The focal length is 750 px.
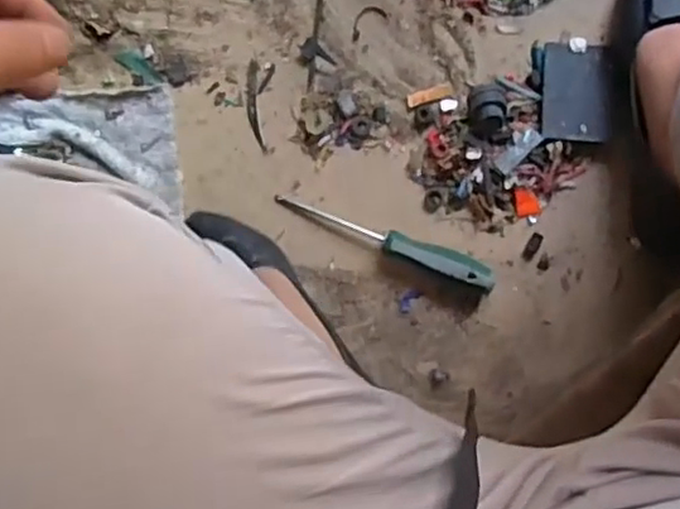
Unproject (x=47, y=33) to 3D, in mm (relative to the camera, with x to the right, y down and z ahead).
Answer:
(-111, -84, 294)

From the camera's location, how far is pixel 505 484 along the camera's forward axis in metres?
0.362

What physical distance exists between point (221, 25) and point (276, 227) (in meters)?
0.174

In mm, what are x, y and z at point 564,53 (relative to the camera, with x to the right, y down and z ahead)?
(183, -162, 596)

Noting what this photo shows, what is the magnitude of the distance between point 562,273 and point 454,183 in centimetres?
11.7

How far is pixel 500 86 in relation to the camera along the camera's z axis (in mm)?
605

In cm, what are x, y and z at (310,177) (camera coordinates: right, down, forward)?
(-2.2, -6.4, 63.1)

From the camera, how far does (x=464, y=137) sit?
0.599 metres

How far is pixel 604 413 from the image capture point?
457 millimetres

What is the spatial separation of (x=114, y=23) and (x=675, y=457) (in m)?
0.543

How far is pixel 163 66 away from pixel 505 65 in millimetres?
284

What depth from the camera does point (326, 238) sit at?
2.072ft

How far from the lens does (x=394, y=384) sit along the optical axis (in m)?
0.631

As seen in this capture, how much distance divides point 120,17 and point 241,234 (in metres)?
0.209

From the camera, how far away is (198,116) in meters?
0.632

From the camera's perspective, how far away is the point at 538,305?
616 mm

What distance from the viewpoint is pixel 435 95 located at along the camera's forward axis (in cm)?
61.3

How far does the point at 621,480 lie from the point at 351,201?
362mm
